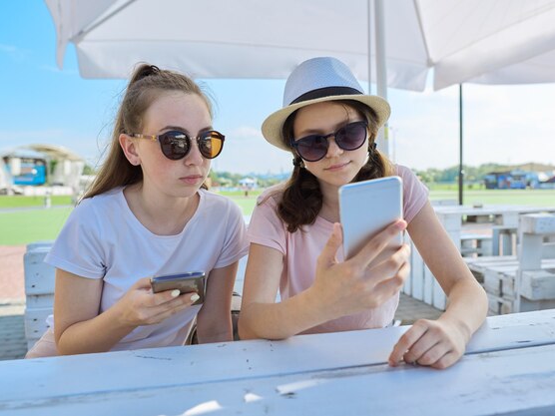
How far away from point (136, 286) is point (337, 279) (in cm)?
59

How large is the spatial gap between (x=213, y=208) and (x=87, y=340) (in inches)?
23.5

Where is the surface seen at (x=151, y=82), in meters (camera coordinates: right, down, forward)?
(-0.45, -0.45, 1.46)

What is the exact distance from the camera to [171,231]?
4.76 ft

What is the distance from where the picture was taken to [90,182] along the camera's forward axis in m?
1.62

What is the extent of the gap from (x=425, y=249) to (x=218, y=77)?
271cm

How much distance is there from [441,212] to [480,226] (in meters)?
3.64

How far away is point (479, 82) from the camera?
138 inches

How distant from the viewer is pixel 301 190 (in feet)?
4.92

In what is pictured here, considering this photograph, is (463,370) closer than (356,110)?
Yes

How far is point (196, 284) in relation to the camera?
1.06 metres

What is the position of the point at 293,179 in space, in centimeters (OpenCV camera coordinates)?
(6, -11, 155)

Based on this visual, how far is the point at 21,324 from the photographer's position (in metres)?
4.10

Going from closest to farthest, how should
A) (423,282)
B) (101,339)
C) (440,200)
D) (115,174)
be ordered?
(101,339) → (115,174) → (423,282) → (440,200)

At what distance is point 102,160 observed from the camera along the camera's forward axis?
160 centimetres

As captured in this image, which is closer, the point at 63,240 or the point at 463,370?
the point at 463,370

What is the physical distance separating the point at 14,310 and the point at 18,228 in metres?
10.6

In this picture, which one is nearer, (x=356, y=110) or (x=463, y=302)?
(x=463, y=302)

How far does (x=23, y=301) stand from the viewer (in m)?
4.98

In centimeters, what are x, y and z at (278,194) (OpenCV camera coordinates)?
(1, -5, 150)

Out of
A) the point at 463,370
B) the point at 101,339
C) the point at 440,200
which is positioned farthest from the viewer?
the point at 440,200

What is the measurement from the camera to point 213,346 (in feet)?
3.20

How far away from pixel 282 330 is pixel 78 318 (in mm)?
712
